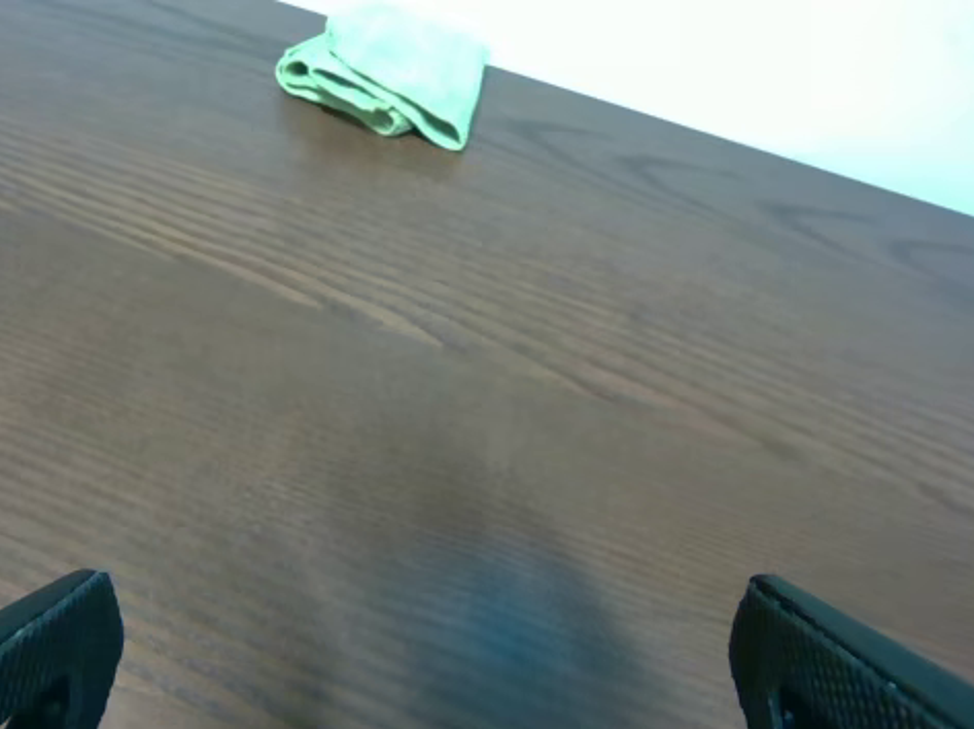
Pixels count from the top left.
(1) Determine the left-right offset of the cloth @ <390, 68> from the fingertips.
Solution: Left: 21 mm.
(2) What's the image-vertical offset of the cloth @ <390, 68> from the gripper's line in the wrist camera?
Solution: Up: 59 mm.
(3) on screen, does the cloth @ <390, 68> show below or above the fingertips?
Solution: Above.
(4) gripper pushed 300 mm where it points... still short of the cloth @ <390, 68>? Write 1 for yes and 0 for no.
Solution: 1
